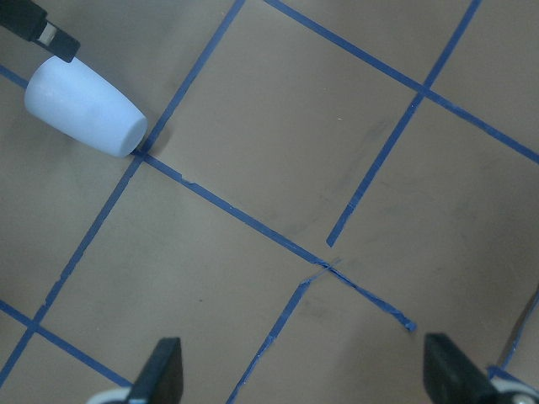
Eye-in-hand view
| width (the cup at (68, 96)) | 7.0 cm. |
